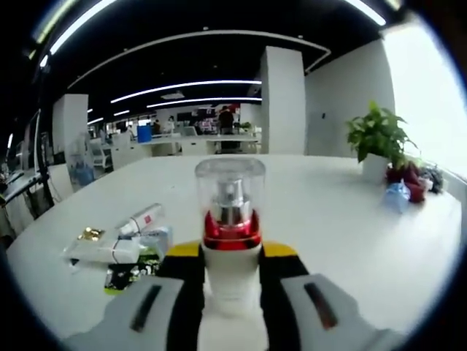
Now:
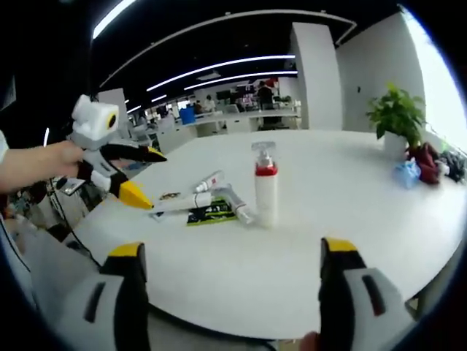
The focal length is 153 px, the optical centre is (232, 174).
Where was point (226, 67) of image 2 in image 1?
[191, 88]
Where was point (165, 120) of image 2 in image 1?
[121, 136]
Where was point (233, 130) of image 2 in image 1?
[189, 153]
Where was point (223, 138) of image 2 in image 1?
[175, 160]
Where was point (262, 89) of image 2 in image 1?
[223, 113]
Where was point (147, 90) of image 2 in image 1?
[111, 101]
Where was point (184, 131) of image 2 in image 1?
[138, 150]
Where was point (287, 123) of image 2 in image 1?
[245, 150]
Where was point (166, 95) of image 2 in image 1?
[129, 111]
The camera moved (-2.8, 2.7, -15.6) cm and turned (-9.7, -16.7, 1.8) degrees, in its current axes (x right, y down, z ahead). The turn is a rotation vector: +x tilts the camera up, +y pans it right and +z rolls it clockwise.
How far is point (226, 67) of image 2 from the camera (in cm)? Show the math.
Same point in image 1: (191, 88)
Lens distortion: too large to triangulate
Depth ≈ 471.5 cm
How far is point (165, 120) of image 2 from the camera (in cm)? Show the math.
Same point in image 1: (121, 136)
Lens distortion: too large to triangulate
Depth ≈ 294.4 cm
